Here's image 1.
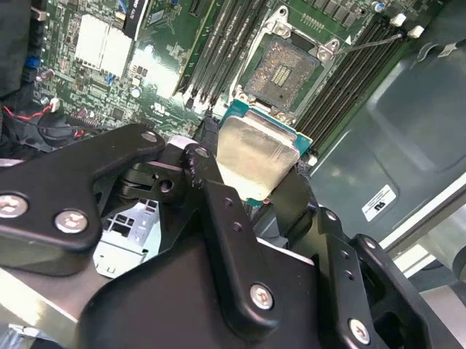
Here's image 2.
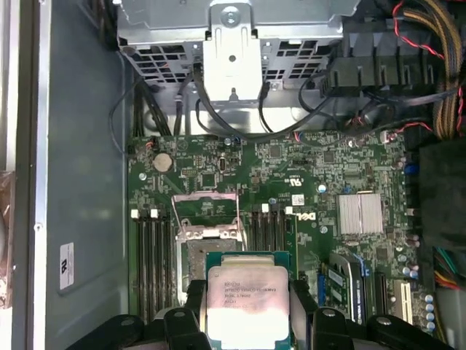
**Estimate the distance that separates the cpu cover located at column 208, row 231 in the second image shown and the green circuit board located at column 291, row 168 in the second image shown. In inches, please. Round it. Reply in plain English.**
The Euclidean distance from the cpu cover located at column 208, row 231 in the second image shown to the green circuit board located at column 291, row 168 in the second image shown measures 4 in.

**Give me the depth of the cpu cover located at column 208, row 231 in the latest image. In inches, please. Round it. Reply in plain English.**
Measured from the camera, the cpu cover located at column 208, row 231 in the latest image is 12 in away.

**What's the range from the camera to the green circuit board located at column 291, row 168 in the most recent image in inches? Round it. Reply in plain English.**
The green circuit board located at column 291, row 168 in the most recent image appears at a camera distance of 12 in.

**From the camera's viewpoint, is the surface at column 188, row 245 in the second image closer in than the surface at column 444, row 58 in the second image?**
no

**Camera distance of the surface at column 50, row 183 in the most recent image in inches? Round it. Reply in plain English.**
Measured from the camera, the surface at column 50, row 183 in the most recent image is 7 in away.

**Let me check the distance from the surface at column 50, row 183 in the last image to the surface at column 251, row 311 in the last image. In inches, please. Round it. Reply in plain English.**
Between the surface at column 50, row 183 in the last image and the surface at column 251, row 311 in the last image, the distance is 6 in.

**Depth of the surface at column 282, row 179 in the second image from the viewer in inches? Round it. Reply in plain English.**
The distance between the lens and the surface at column 282, row 179 in the second image is 12 in.

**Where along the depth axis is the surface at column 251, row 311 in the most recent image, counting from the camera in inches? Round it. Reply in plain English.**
Relative to the camera, the surface at column 251, row 311 in the most recent image sits at a depth of 6 in.

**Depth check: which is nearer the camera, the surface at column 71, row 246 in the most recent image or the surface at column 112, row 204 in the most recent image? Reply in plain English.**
Of the surface at column 71, row 246 in the most recent image and the surface at column 112, row 204 in the most recent image, the shallower in depth is the surface at column 71, row 246 in the most recent image.

